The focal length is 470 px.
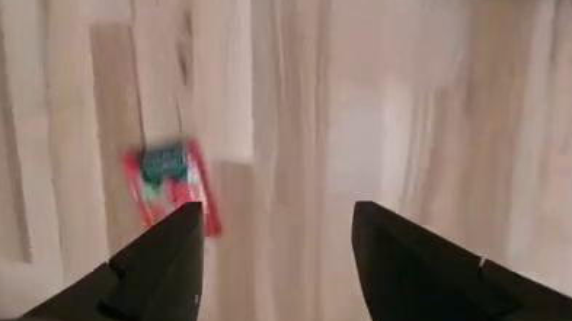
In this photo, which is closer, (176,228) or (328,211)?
(176,228)

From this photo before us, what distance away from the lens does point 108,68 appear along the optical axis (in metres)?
0.349

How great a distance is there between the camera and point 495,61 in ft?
0.925

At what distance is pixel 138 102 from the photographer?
35.0cm

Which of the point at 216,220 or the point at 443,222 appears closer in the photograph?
the point at 443,222

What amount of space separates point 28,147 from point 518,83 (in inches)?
14.70

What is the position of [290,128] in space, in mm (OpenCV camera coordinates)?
(2, -22, 324)

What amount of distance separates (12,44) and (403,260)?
0.393 m

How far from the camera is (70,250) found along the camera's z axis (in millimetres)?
403

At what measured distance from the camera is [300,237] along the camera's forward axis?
0.342 meters

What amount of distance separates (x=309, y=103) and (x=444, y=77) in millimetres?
84

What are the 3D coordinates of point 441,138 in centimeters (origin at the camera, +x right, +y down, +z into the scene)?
(9.5, -1.4, 30.0)

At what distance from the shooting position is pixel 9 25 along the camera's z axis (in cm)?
36.4

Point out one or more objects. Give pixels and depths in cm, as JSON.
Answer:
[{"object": "lone red sachet", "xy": [171, 185], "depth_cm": 35.4}]

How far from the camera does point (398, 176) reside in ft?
1.026

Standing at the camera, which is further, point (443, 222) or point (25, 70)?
point (25, 70)

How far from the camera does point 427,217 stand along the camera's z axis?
0.315 m
